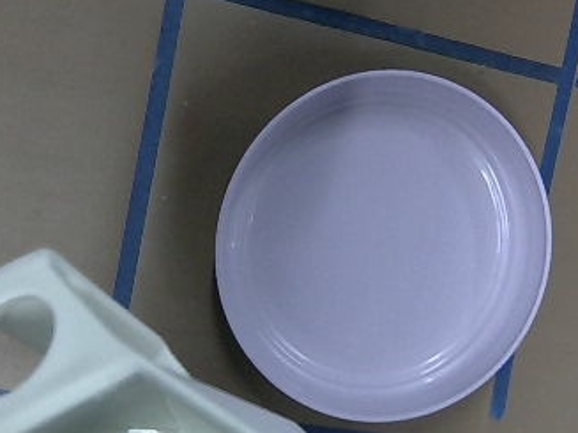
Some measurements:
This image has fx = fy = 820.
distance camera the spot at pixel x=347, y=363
47.8 centimeters.
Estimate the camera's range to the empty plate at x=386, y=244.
47.7 centimeters.
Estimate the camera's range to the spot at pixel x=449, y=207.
48.2 centimeters.
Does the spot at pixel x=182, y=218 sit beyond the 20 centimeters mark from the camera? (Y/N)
Y.
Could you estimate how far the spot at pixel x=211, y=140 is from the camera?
45.5 centimeters.
